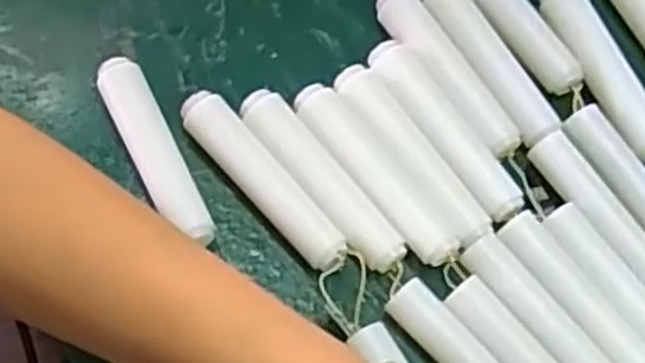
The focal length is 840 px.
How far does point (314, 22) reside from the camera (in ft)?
1.29

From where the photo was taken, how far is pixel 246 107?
0.35m

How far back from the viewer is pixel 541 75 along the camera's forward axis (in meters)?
0.37

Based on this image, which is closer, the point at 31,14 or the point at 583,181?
the point at 583,181

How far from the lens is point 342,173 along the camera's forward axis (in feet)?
1.11

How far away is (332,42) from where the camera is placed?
38.7 centimetres

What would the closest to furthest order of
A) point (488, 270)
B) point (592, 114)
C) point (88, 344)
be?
point (88, 344), point (488, 270), point (592, 114)

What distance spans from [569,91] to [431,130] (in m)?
0.07

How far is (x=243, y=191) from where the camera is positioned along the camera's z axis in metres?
0.34

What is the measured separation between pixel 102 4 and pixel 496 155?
195 mm

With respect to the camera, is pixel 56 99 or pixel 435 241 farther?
pixel 56 99

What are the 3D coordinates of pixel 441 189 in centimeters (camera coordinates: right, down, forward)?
(4.6, 0.3, 33.6)

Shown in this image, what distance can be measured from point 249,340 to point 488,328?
11.1 centimetres

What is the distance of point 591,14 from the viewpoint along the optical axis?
0.37 meters

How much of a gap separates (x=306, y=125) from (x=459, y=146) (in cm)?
6.3

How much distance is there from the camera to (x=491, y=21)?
378mm

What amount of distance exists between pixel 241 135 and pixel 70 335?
10.9cm

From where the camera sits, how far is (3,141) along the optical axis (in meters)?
0.27

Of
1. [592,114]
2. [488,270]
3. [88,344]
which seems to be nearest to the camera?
[88,344]

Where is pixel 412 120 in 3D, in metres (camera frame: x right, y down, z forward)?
(0.036, -0.025, 0.351)

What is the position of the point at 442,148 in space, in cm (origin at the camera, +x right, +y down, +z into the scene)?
(4.8, -1.4, 34.8)

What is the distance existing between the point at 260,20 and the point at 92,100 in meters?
0.09
